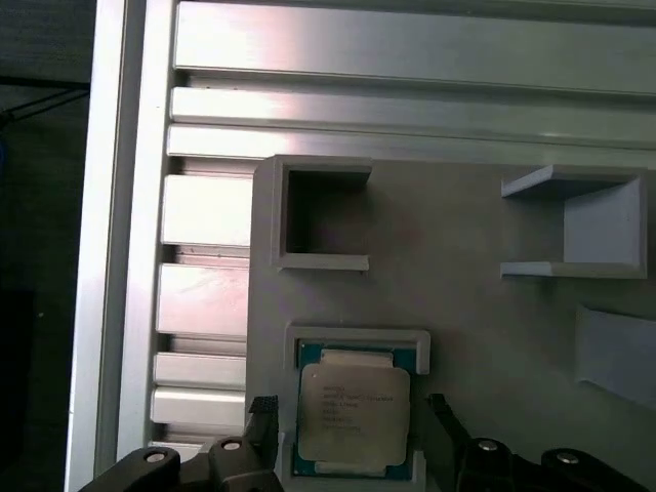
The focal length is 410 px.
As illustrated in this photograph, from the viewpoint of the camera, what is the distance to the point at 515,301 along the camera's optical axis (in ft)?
0.571

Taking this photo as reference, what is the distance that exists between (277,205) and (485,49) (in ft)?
0.415

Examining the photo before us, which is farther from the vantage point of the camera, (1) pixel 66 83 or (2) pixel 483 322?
(1) pixel 66 83

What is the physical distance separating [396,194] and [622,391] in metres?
0.114

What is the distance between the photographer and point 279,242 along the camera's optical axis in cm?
13.5

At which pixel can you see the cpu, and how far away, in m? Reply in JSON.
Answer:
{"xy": [352, 420], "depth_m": 0.158}

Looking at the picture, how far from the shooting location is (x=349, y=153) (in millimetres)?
184

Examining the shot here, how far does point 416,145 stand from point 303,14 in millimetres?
79

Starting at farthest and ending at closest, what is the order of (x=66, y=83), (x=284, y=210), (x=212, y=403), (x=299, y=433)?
1. (x=66, y=83)
2. (x=212, y=403)
3. (x=299, y=433)
4. (x=284, y=210)

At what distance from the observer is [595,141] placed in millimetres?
183

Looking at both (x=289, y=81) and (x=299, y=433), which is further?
(x=289, y=81)

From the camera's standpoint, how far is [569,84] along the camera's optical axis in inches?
7.21

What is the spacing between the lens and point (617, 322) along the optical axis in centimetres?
15.3

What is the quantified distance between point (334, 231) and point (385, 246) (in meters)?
0.023

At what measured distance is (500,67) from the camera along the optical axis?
0.601 ft

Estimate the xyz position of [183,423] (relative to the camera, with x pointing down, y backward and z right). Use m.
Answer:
(0.078, -0.181, -0.064)

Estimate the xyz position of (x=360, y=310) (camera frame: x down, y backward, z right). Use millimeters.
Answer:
(26, -174, 15)

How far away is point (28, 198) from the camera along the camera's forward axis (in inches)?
40.79
